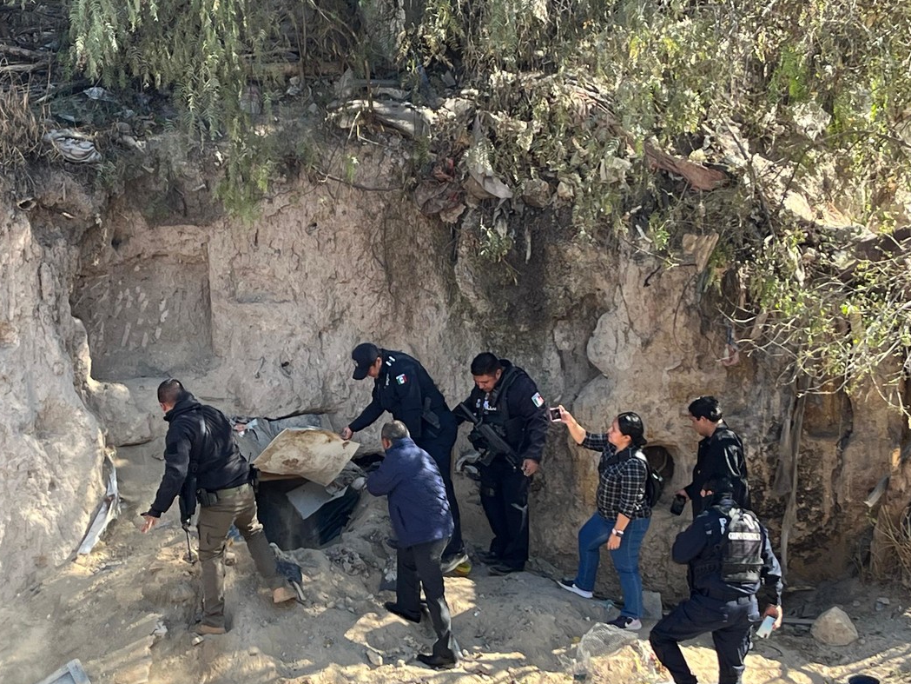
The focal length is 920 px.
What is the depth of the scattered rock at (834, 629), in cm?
668.4
